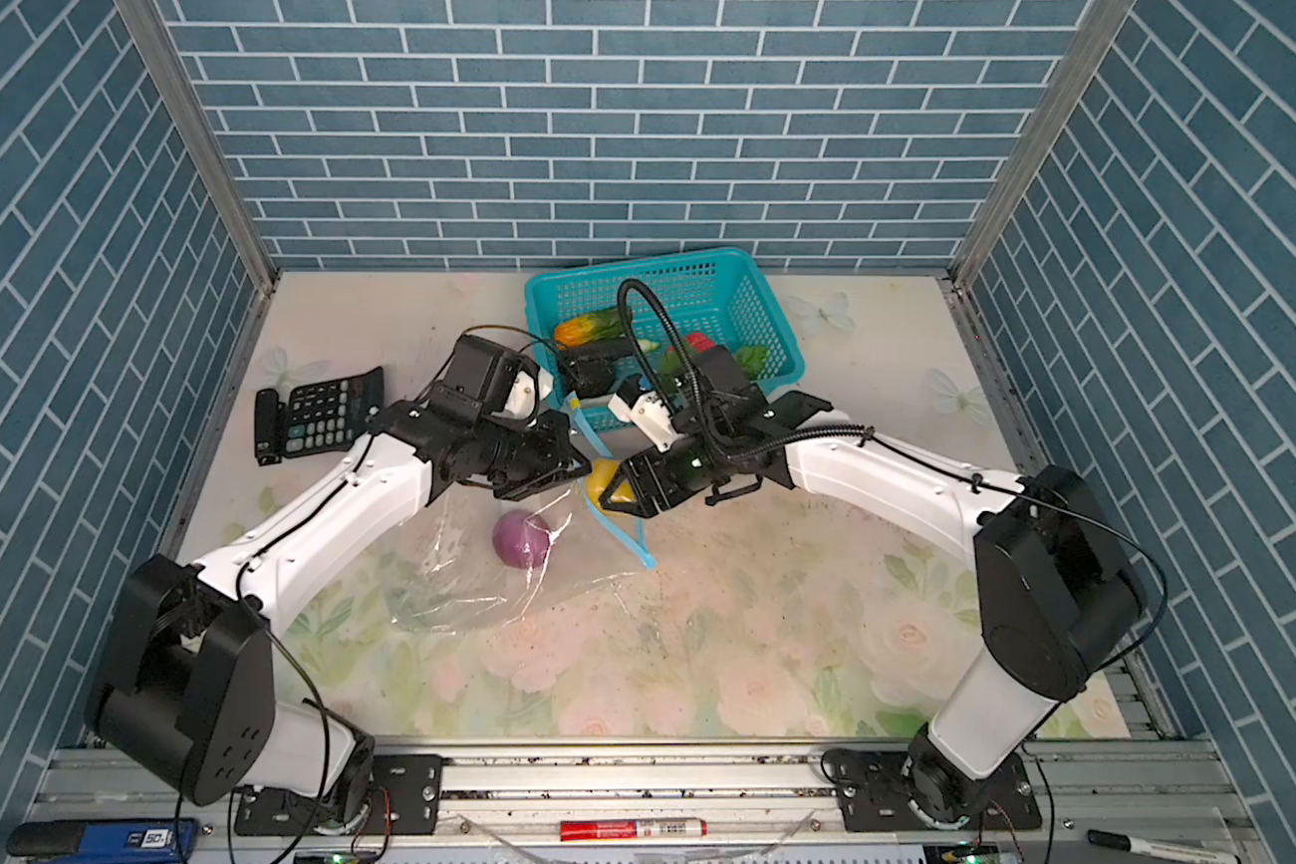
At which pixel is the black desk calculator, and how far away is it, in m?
(308, 404), 1.048 m
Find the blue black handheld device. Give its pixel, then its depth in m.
(170, 842), 0.700 m
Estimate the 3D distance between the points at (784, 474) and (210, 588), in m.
0.450
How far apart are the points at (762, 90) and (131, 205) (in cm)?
83.1
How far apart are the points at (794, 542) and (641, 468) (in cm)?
29.5
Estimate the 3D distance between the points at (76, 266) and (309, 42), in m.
0.394
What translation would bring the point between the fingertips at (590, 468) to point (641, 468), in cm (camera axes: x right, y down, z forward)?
5.3, -0.9, -5.2
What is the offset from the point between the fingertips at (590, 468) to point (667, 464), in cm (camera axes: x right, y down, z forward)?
8.2, -1.2, -4.7
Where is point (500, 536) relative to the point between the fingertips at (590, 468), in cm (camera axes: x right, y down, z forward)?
-10.6, 8.9, 5.0
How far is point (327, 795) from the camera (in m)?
0.633
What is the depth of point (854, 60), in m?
0.974
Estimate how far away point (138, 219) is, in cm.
92.5
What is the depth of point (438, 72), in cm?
98.6
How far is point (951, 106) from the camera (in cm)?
103.4
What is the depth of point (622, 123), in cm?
105.2
